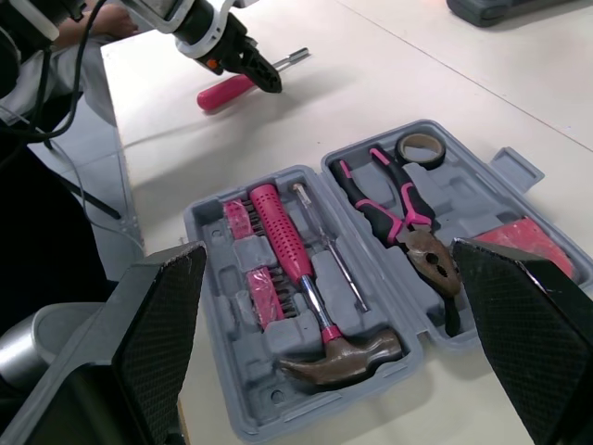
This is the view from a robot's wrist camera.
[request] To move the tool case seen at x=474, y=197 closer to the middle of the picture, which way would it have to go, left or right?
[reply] left
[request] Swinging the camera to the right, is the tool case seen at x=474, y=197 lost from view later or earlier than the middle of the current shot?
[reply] later
